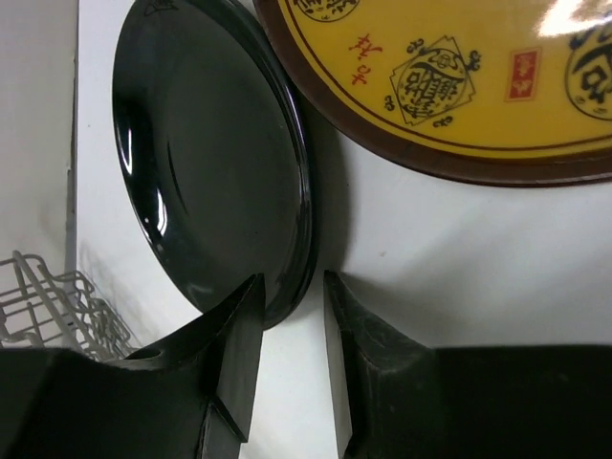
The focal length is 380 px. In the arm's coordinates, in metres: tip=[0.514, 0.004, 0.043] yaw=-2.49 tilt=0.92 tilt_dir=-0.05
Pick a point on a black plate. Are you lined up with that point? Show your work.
Black plate: at (215, 160)
Where the gripper would land if lowered vertically: (294, 281)
Offset right in the image ≈ -0.051 m
Offset up in the image ≈ 0.042 m
Image right, in the arm's axes = (cos(yaw), sin(yaw)) = (cos(-2.49), sin(-2.49)) = (-0.795, -0.606)
Image up, in the arm's axes = (-sin(yaw), cos(yaw)) = (0.606, -0.795)
Move = offset right · image right + offset up · image up = -0.051 · (-0.795, -0.606) + 0.042 · (0.606, -0.795) = (0.066, -0.002) m
Goal = tip + move = (0.514, 0.004) + (0.066, -0.002) = (0.580, 0.002) m
Distance to move = √(0.066² + (-0.002)²) = 0.066 m
Lined up (within 0.02 m)? 0.066 ≥ 0.02, so no
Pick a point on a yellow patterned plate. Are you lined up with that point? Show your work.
Yellow patterned plate: at (481, 91)
Where the gripper would land if lowered vertically: (294, 281)
Offset right in the image ≈ 0.064 m
Offset up in the image ≈ 0.068 m
Image right, in the arm's axes = (cos(yaw), sin(yaw)) = (cos(-2.49), sin(-2.49)) = (-0.795, -0.606)
Image up, in the arm's axes = (-sin(yaw), cos(yaw)) = (0.606, -0.795)
Move = offset right · image right + offset up · image up = 0.064 · (-0.795, -0.606) + 0.068 · (0.606, -0.795) = (-0.010, -0.093) m
Goal = tip + move = (0.514, 0.004) + (-0.010, -0.093) = (0.504, -0.089) m
Distance to move = √((-0.010)² + (-0.093)²) = 0.094 m
Lined up (within 0.02 m)? 0.094 ≥ 0.02, so no
